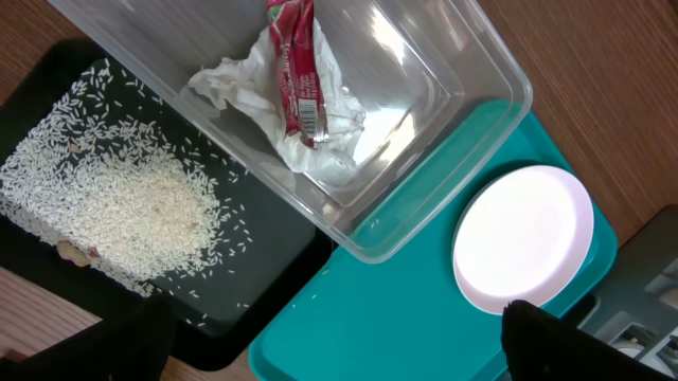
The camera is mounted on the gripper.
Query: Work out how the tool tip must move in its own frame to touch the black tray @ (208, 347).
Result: It needs 13.9 cm to the left, 23.2 cm down and 17.8 cm forward.
